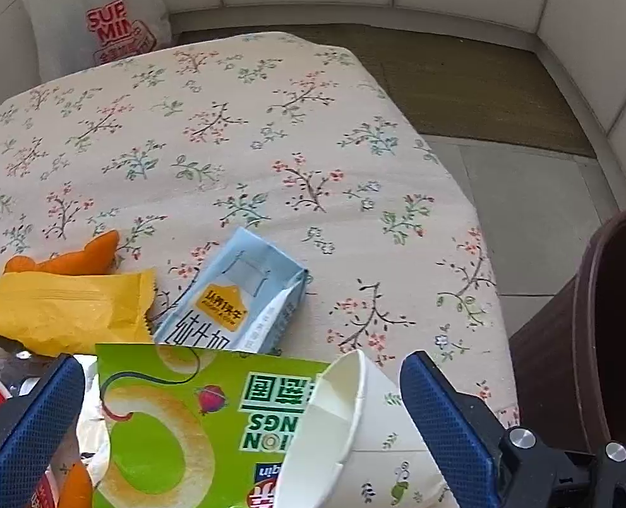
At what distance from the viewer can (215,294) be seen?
214 mm

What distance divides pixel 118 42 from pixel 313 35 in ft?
1.510

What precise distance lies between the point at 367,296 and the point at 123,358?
0.154 metres

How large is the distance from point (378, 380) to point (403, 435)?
3.0 centimetres

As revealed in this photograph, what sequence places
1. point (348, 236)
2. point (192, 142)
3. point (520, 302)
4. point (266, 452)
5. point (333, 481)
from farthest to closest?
point (520, 302)
point (192, 142)
point (348, 236)
point (266, 452)
point (333, 481)

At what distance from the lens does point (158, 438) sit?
0.511ft

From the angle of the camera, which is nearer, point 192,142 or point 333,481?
point 333,481

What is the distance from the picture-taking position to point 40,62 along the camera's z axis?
0.618 metres

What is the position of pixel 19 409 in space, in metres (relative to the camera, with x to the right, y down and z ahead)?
(-0.066, 0.037, 0.066)

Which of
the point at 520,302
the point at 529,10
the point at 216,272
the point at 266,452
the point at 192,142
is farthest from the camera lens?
the point at 529,10

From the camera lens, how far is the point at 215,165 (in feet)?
0.996

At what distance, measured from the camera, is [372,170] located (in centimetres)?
30.2

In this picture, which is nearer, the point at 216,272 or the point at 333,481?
the point at 333,481

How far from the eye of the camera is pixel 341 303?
0.249 m

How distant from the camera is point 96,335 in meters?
0.187

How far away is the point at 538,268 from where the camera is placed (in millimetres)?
565

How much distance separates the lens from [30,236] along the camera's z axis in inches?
10.56

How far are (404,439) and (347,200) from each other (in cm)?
17.5

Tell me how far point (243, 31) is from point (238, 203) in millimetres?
781

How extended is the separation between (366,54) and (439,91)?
0.630 feet

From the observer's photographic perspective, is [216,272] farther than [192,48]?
No

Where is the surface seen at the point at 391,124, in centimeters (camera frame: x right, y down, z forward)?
(7.3, -11.4, 32.8)

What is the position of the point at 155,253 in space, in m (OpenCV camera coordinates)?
(-0.112, 0.000, 0.263)
